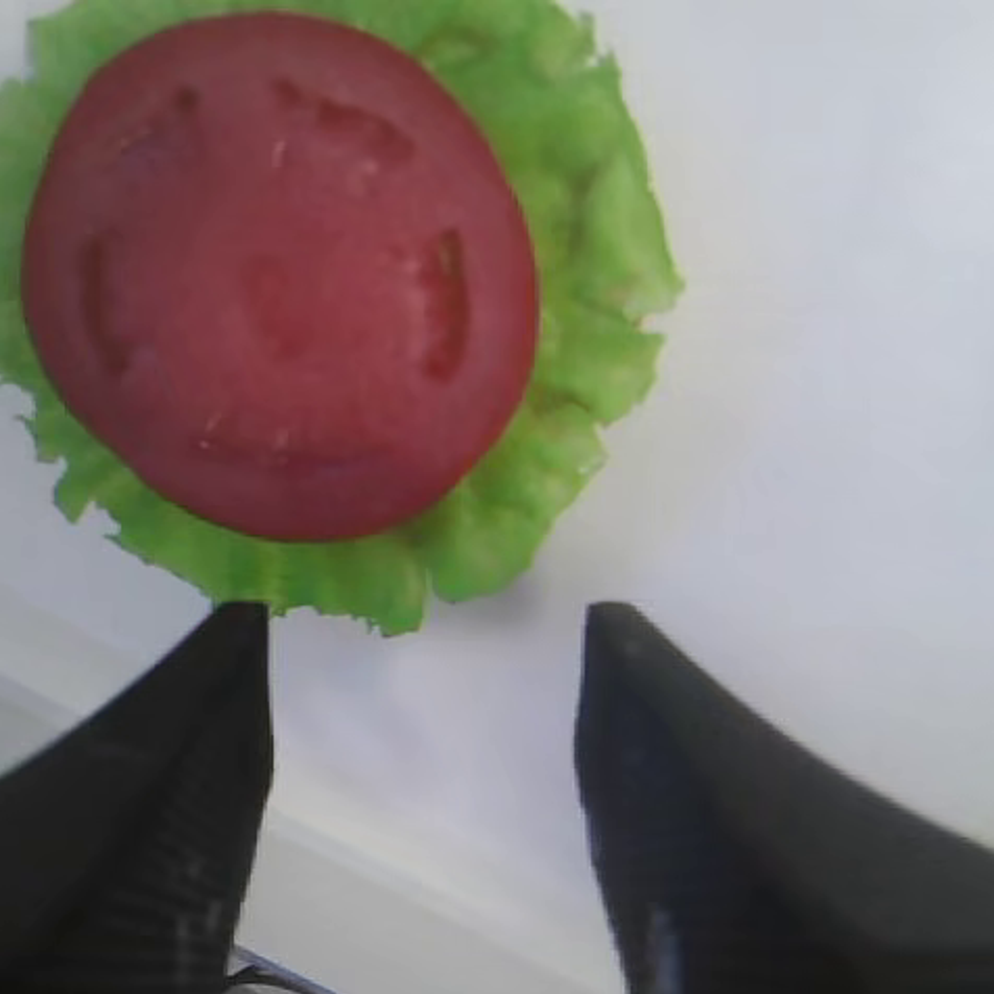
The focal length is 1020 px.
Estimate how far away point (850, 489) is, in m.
0.187
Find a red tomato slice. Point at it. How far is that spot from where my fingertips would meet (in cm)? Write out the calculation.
Where the fingertips would meet: pixel (423, 678), depth ≈ 12.2 cm
Red tomato slice: pixel (280, 280), depth ≈ 15.6 cm
Ahead = object depth − fingertip depth = 15.6 − 12.2 = 3.4 cm
Right of the fingertips ≈ -2.2 cm
Down from the fingertips ≈ -5.4 cm
Straight-line distance = √(ahead² + right² + down²) = √(3.4² + (-2.2)² + (-5.4)²) = 6.7 cm
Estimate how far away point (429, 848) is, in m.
0.219
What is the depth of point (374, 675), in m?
0.210
